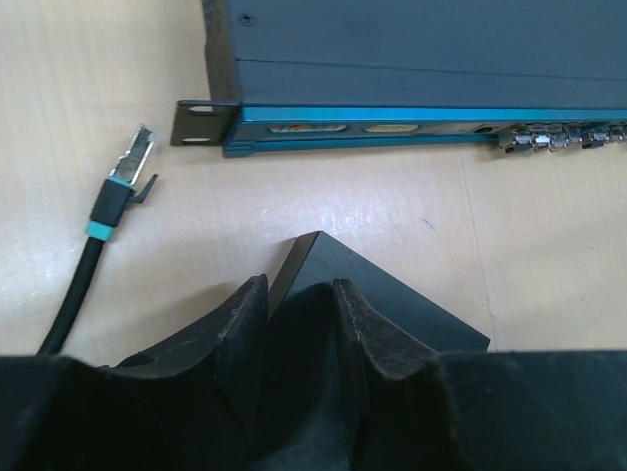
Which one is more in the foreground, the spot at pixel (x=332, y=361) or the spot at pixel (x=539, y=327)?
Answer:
the spot at pixel (x=332, y=361)
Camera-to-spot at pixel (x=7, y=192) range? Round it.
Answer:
0.13 meters
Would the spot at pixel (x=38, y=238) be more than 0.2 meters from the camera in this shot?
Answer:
nope
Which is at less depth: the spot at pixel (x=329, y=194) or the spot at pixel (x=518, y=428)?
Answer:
the spot at pixel (x=518, y=428)
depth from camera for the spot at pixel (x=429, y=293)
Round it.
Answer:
0.20 meters
